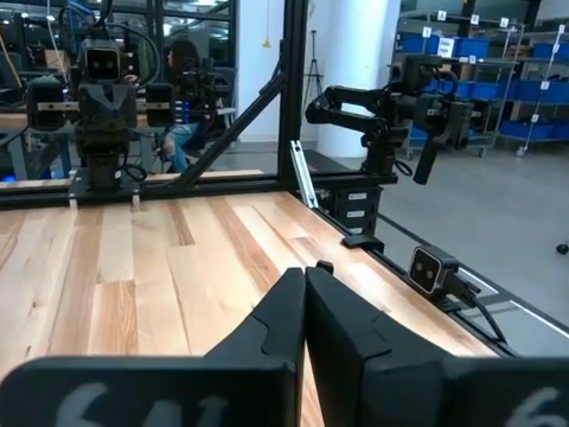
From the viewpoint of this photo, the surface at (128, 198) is 71 cm away.
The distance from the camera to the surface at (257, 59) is 454 cm.
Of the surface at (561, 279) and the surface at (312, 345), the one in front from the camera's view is the surface at (312, 345).
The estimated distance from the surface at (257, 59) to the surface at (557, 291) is 375 cm.
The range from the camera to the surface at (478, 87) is 500 cm.
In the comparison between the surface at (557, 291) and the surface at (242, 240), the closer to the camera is the surface at (242, 240).
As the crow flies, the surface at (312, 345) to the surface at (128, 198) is 69 cm.
